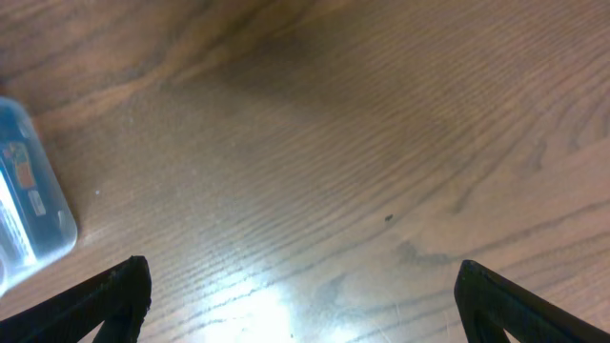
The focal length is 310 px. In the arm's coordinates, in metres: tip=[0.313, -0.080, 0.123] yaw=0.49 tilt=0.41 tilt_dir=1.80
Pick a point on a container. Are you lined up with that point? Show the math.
Container: at (36, 219)
Where the gripper would land: (282, 211)
Offset right in the image: about -0.150 m
Offset up in the image: about 0.001 m
Image right, in the arm's axes = (cos(yaw), sin(yaw)) = (cos(0.49), sin(0.49)) = (0.882, 0.471)
Image up, in the arm's axes = (-sin(yaw), cos(yaw)) = (-0.471, 0.882)
Move = offset right * image right + offset up * image up = -0.150 * (0.882, 0.471) + 0.001 * (-0.471, 0.882) = (-0.133, -0.070) m
Goal = tip + move = (0.313, -0.080) + (-0.133, -0.070) = (0.180, -0.150) m
Distance to move = sqrt((-0.133)^2 + (-0.070)^2) = 0.150 m
Lined up (within 0.02 m)? 0.150 >= 0.02, so no
